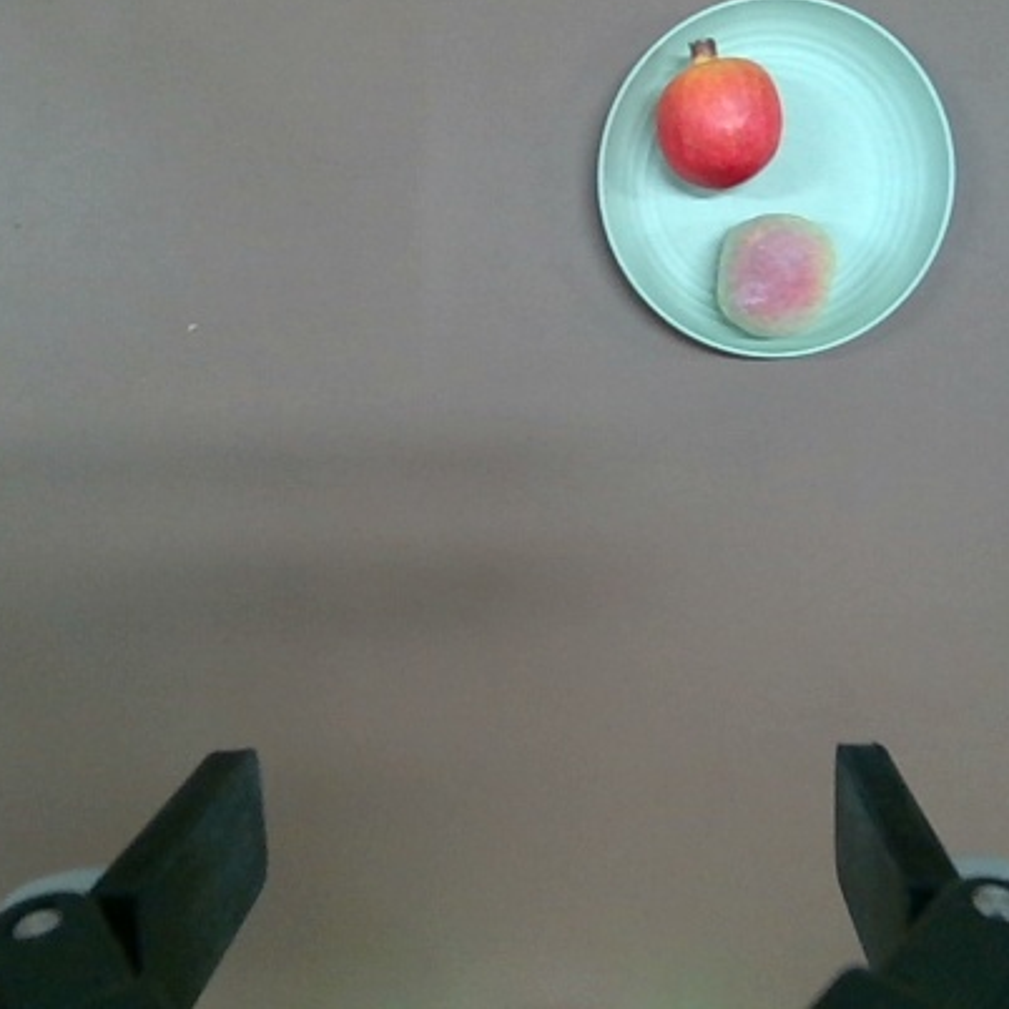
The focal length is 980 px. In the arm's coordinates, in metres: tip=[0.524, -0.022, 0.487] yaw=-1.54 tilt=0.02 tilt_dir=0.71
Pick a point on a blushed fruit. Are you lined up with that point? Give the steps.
Blushed fruit: pixel (776, 257)
Spot straight below the gripper: (599, 426)
Error right in the image ≈ 0.107 m
Error up in the image ≈ 0.107 m
Image right, in the arm's axes = (cos(yaw), sin(yaw)) = (cos(-1.54), sin(-1.54)) = (0.031, -1.000)
Image up, in the arm's axes = (-sin(yaw), cos(yaw)) = (1.000, 0.031)
Move = error right × image right + error up × image up = 0.107 × (0.031, -1.000) + 0.107 × (1.000, 0.031) = (0.110, -0.104) m
Goal = tip + move = (0.524, -0.022) + (0.110, -0.104) = (0.634, -0.126) m
Length of the move = √(0.110² + (-0.104)²) = 0.151 m
Lined up (within 0.02 m)? 0.151 ≥ 0.02, so no
